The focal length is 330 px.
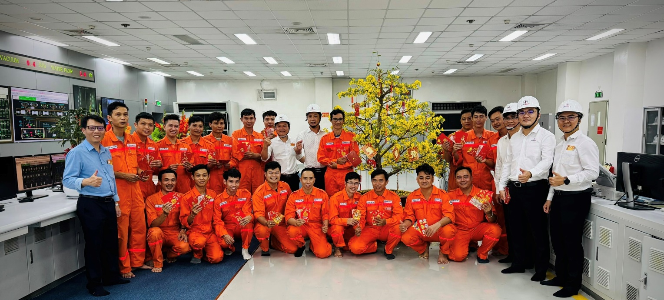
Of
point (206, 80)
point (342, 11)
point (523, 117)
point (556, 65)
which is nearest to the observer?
point (523, 117)

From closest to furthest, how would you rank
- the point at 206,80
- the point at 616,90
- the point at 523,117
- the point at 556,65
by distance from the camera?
the point at 523,117 → the point at 616,90 → the point at 556,65 → the point at 206,80

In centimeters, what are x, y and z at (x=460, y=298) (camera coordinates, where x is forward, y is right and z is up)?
(279, 110, -127)

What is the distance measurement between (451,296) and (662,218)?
1.62 m

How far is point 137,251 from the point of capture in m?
3.36

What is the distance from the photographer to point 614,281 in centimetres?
258

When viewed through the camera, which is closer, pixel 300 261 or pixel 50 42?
pixel 300 261

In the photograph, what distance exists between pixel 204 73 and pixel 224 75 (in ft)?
2.74

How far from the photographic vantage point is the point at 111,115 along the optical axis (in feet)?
10.5

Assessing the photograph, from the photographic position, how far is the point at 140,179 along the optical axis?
3402 mm

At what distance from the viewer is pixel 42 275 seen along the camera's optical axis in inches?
116

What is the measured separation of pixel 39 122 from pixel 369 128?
7.01 meters

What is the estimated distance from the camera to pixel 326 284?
10.1 ft

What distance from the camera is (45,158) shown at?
3.50 meters

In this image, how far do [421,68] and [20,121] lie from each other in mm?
10174

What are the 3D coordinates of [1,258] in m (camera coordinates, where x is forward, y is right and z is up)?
(2.61, -2.64, -0.86)

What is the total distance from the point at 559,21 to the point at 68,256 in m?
7.95

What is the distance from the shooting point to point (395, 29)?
6.38 meters

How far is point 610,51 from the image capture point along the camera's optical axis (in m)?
8.39

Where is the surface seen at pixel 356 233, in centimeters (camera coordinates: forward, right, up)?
(361, 27, -92)

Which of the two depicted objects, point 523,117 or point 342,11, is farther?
point 342,11

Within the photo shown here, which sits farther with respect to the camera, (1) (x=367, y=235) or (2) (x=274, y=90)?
(2) (x=274, y=90)

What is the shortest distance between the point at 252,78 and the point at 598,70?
11.0 metres
